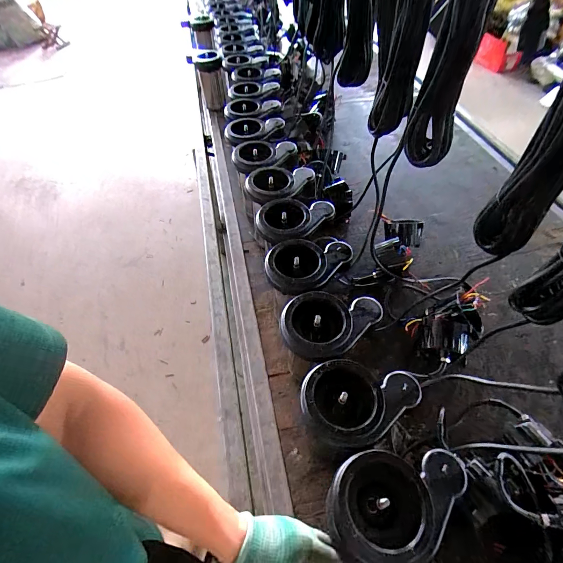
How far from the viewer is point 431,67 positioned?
0.432 m

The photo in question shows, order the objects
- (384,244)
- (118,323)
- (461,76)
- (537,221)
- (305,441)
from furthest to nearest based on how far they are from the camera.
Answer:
(118,323) > (384,244) > (305,441) > (461,76) > (537,221)

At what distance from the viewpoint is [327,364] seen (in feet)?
1.595

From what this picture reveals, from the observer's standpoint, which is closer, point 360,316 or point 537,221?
point 537,221

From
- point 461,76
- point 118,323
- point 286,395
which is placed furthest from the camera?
point 118,323

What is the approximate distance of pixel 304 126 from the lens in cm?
121.9

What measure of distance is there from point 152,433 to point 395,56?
0.634 metres

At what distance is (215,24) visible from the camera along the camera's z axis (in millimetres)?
1338

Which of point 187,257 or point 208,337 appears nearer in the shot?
point 208,337

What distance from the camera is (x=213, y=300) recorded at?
0.780 meters

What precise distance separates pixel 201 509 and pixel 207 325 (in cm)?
126.9

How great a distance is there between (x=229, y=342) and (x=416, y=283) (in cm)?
45.2

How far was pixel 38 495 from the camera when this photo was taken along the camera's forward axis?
22.3cm

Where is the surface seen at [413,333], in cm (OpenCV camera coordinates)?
(27.1, 10.6, 67.4)

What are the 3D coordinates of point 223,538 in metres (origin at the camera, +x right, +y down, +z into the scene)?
(-0.065, 0.284, 0.365)

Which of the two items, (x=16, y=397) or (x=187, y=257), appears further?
(x=187, y=257)

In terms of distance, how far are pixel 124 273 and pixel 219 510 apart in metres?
1.641

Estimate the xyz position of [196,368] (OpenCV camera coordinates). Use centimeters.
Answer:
(-39.3, 40.5, 152.8)

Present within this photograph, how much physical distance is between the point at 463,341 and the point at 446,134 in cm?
37.0

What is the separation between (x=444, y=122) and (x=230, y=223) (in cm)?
61.2

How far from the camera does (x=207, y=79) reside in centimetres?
119.0

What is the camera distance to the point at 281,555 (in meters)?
0.371

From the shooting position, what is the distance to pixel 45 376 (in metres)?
0.301
